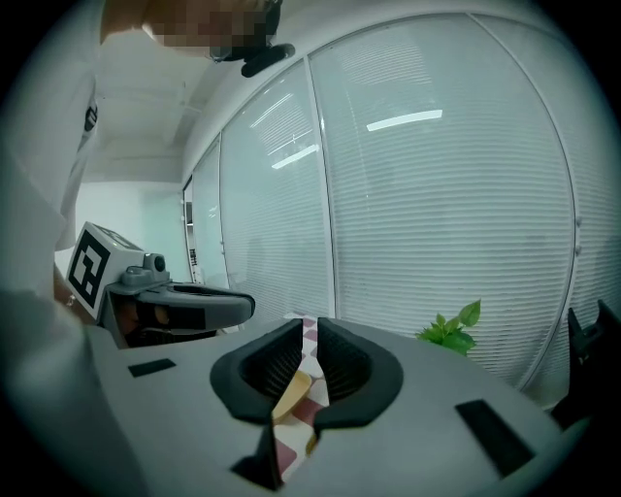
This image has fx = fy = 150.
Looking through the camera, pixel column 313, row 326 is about 64.8 centimeters away.
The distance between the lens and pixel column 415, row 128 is 38.6 centimeters.
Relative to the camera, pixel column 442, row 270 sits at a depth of 39.9 centimeters.
